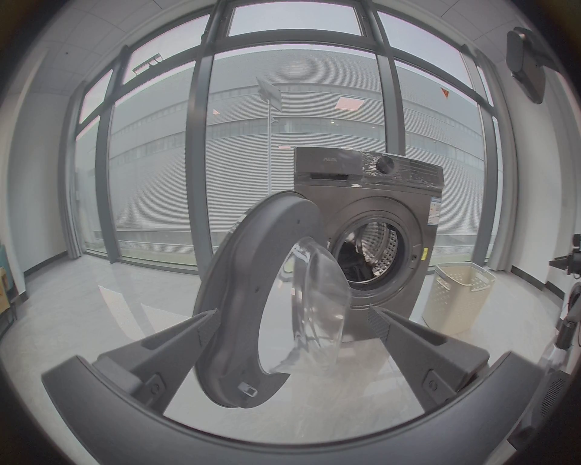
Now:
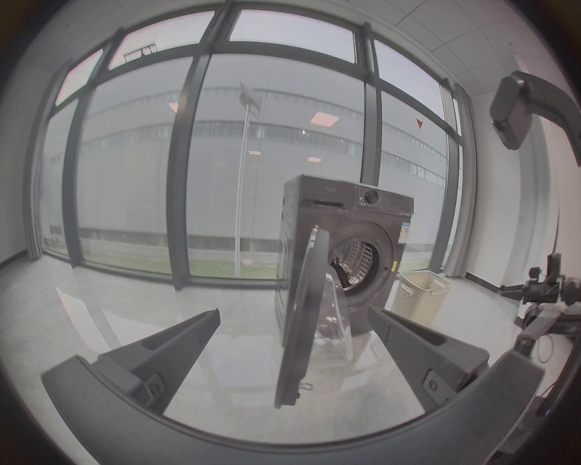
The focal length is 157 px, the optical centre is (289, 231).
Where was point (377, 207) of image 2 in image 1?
[394, 178]
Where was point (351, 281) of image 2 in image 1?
[377, 273]
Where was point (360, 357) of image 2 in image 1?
[384, 364]
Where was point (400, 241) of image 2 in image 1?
[431, 221]
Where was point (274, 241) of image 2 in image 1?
hidden
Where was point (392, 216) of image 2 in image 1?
[415, 190]
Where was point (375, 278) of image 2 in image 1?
[402, 269]
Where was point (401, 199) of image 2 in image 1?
[425, 167]
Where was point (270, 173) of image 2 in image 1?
[286, 161]
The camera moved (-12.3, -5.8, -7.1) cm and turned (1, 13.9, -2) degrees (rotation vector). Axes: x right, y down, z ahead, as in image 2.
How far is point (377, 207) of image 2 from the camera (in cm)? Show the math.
Match in image 1: (394, 178)
Lens distortion: too large to triangulate
Estimated depth ≈ 58.5 cm
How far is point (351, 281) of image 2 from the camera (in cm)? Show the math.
Match in image 1: (377, 273)
Lens distortion: too large to triangulate
Estimated depth ≈ 81.5 cm
